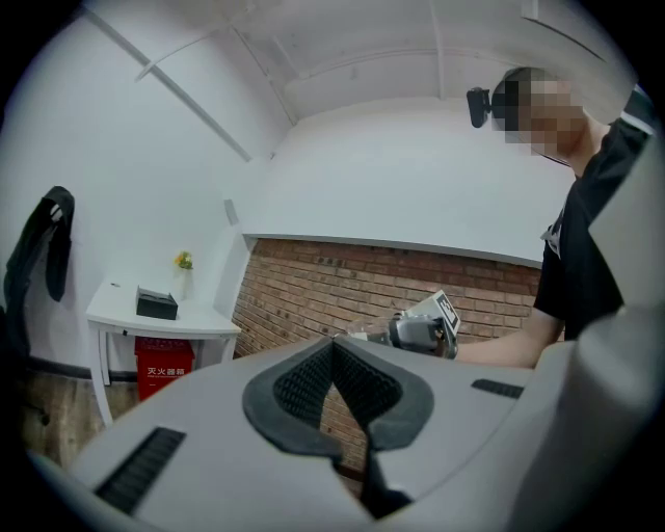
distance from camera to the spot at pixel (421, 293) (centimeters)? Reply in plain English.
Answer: The scene depth at the spot at pixel (421, 293) is 72.6 cm.
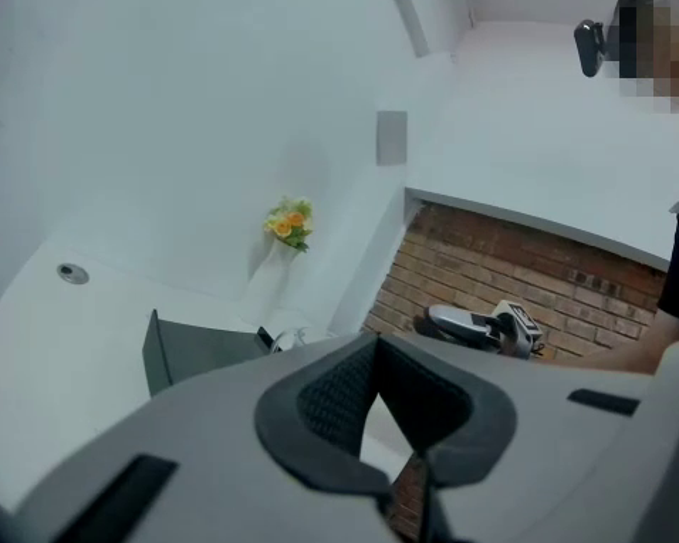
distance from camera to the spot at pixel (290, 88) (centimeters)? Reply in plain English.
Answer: The scene depth at the spot at pixel (290, 88) is 47.3 cm.
